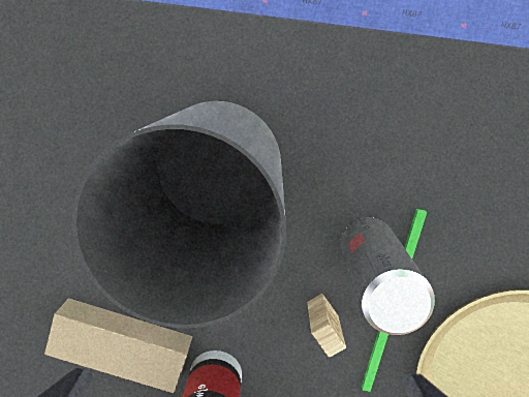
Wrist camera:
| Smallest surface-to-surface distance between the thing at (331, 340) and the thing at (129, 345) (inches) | 5.0 in |
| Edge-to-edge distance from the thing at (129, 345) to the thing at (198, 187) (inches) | 4.9 in |
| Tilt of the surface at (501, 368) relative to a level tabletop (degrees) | 0° |
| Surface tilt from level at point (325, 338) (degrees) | 0° |
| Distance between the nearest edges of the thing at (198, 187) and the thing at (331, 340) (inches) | 4.2 in |
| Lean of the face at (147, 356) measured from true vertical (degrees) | 90° |
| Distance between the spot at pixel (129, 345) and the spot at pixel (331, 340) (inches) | 7.8 in |
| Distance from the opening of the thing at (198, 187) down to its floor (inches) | 7.5 in |
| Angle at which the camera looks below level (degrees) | 75° |
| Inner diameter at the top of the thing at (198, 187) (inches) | 4.6 in |
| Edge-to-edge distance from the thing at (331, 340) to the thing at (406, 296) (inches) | 1.7 in |
